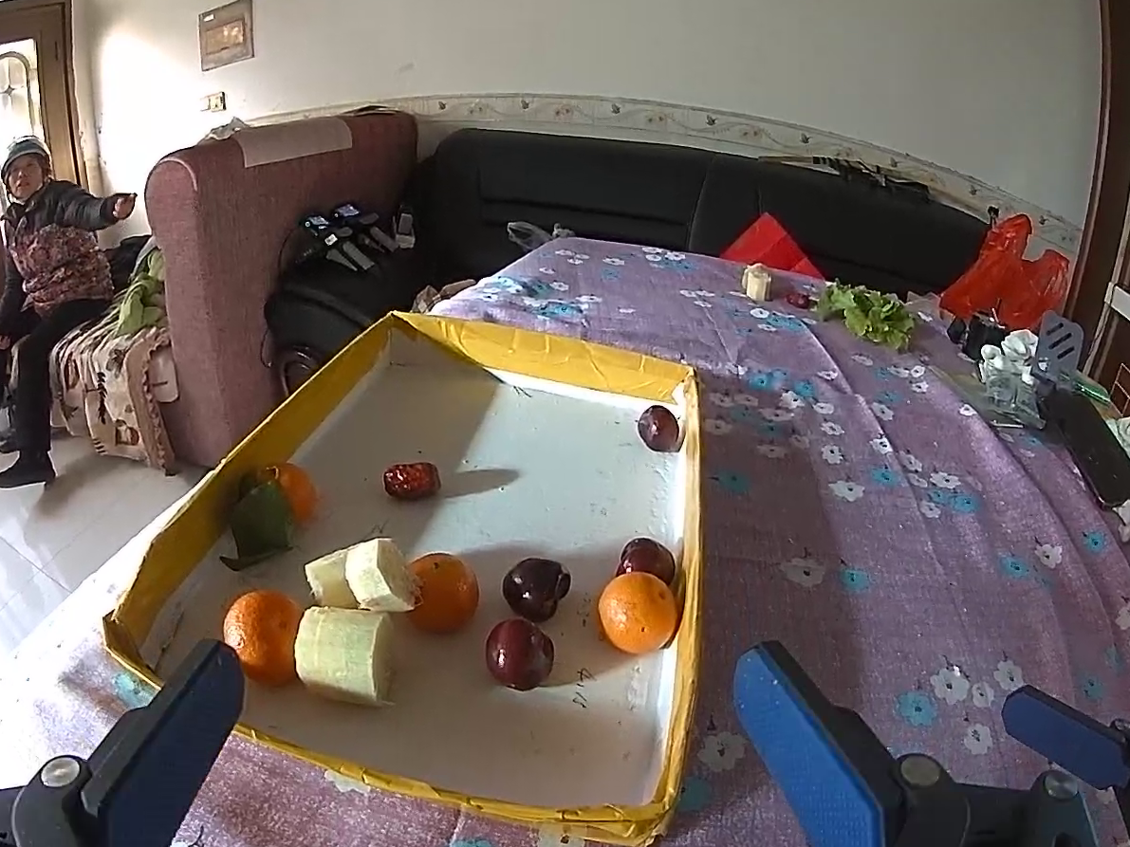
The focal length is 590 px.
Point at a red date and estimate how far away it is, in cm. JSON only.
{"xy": [412, 479], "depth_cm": 31.1}
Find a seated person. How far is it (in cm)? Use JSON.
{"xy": [49, 283], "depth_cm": 157.5}
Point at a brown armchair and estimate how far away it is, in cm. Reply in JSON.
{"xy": [287, 264], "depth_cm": 137.1}
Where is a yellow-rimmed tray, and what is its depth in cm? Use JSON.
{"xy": [690, 558], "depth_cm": 25.0}
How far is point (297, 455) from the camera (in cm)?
33.8
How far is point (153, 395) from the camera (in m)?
1.447
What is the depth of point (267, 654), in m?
0.207
